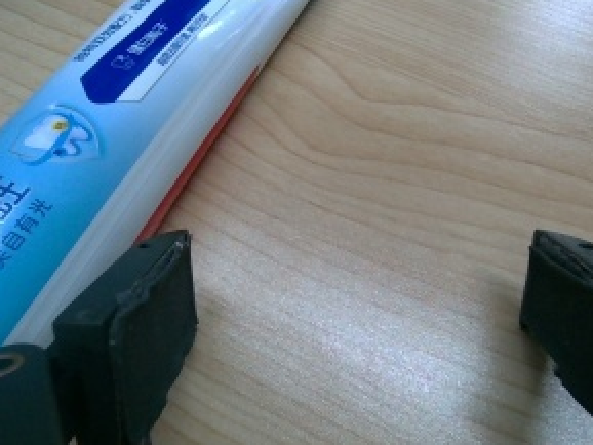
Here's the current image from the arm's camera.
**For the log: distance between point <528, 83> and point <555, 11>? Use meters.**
0.040 meters.

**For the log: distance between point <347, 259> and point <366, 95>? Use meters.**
0.057 meters.

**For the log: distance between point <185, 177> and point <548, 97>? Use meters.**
0.112 meters.

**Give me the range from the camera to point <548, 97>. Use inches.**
5.3 inches.

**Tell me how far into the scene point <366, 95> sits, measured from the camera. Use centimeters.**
14.0 centimeters.

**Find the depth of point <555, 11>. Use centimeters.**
15.6 centimeters.

